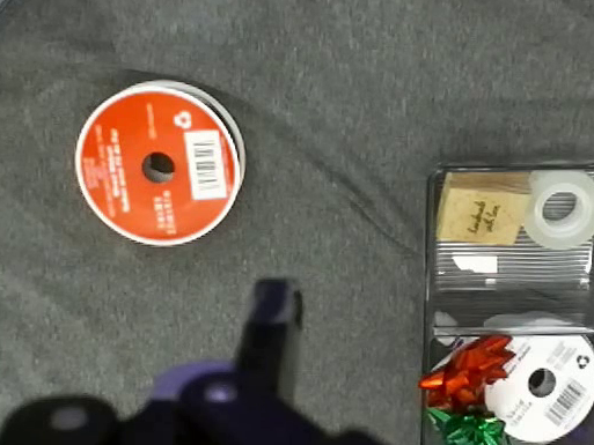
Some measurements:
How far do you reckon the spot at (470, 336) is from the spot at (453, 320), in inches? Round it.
1 inch
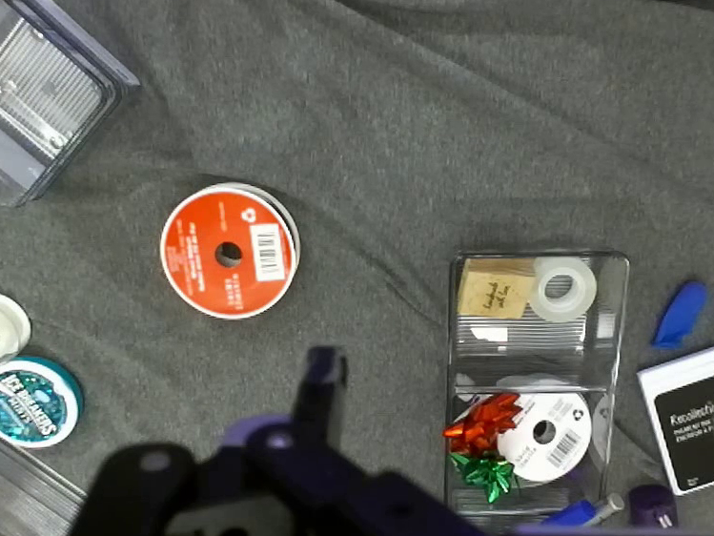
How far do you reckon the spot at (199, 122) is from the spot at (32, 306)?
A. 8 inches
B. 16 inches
A. 8 inches
